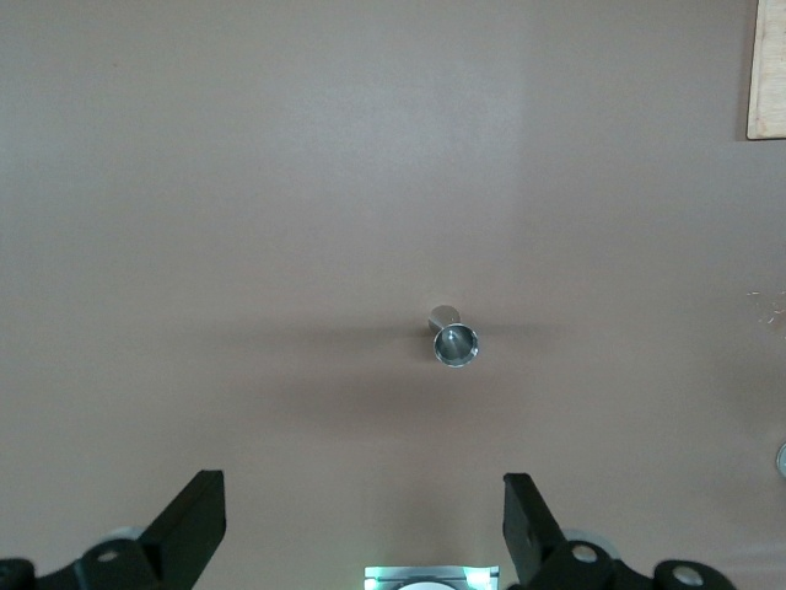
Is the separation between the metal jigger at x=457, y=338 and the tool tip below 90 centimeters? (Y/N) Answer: Y
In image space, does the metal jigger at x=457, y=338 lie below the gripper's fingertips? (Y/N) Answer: N
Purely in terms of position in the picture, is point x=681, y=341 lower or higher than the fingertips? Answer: higher
